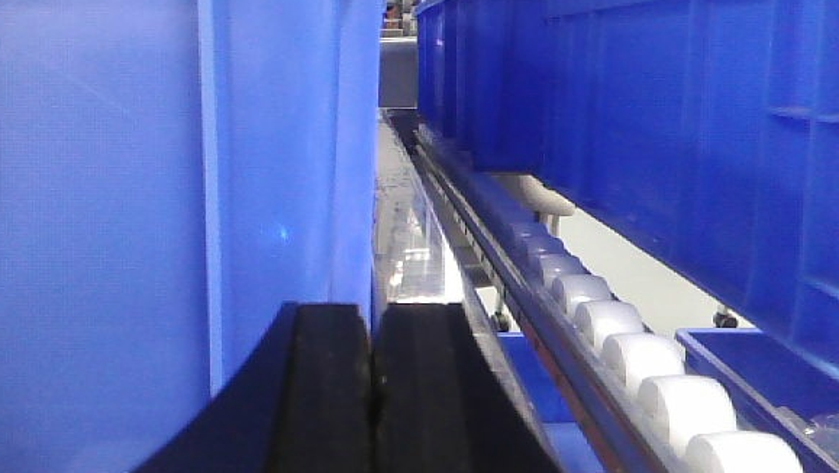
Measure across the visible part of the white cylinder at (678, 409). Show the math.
Actual span: about 3.0 cm
Opposite edges: (651, 423), (722, 389)
Span in pixels = sqrt((722 - 651)^2 + (423 - 389)^2) = 79 px
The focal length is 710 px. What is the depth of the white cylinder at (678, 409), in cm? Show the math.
Distance = focal length * actual span / span in pixels = 710 * 3.0 / 79 = 27.0 cm
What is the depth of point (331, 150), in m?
0.192
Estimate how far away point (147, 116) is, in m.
0.162
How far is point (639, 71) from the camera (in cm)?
40.4
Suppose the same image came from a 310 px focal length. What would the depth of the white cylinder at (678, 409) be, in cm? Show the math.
Distance = focal length * actual span / span in pixels = 310 * 3.0 / 79 = 11.8 cm
